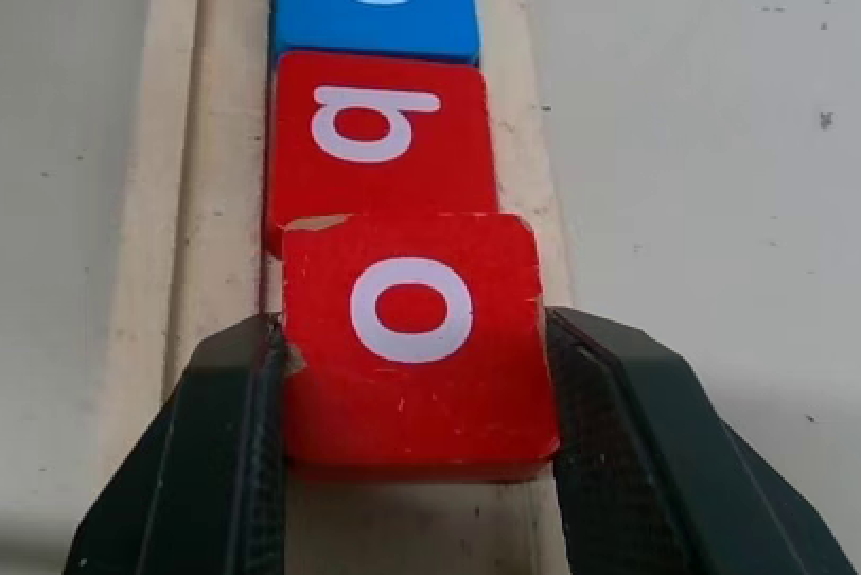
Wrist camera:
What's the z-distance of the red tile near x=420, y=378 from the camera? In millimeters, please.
91 millimeters.
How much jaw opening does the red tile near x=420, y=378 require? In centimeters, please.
2.8 centimeters.
